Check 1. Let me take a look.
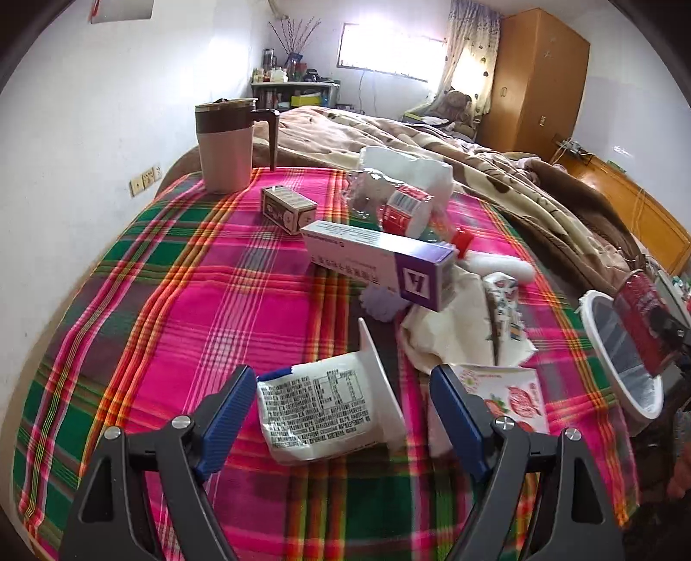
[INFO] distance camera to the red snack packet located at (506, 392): 130 millimeters.
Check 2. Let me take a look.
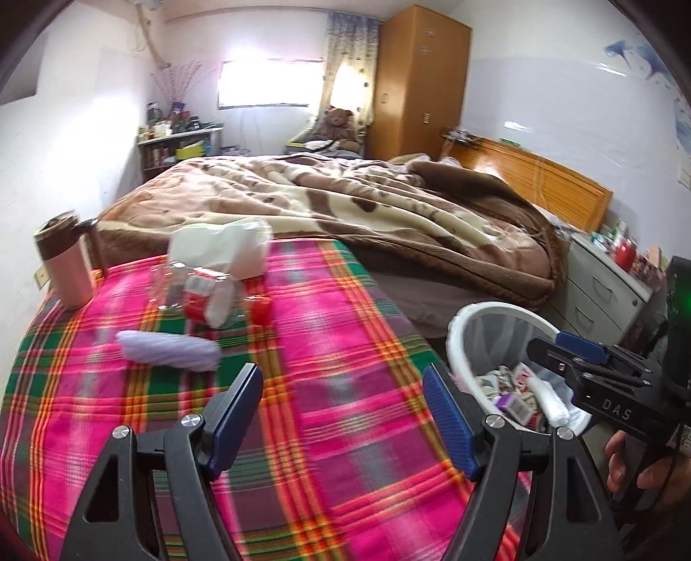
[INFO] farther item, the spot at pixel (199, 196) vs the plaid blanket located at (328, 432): The spot at pixel (199, 196).
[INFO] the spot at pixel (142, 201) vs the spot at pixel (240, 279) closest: The spot at pixel (240, 279).
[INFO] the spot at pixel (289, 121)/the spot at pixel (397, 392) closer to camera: The spot at pixel (397, 392).
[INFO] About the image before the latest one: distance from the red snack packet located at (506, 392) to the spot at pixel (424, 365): 60 millimeters.
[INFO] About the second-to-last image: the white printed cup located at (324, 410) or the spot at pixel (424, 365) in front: The white printed cup located at (324, 410).
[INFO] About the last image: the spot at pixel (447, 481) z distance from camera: 164 millimeters.
